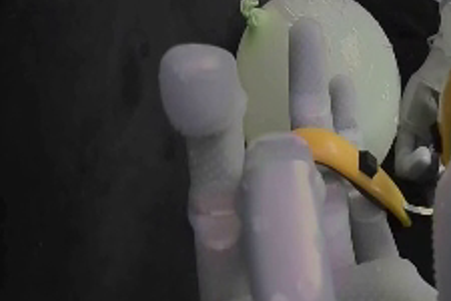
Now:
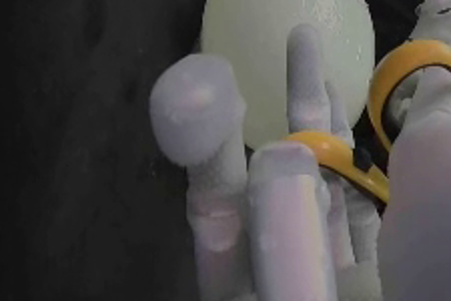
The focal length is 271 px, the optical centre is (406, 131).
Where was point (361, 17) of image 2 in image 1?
[385, 56]
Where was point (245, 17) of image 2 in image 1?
[278, 70]
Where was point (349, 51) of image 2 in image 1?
[377, 94]
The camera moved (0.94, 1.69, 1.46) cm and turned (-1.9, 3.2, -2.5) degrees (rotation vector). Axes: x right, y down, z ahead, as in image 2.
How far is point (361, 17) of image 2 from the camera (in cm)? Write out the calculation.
Match in image 1: (385, 56)
Lens distortion: too large to triangulate
Depth by eye ≈ 21.8 cm
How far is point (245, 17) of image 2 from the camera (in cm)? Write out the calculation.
Match in image 1: (278, 70)
Lens distortion: too large to triangulate
Depth by eye ≈ 15.9 cm
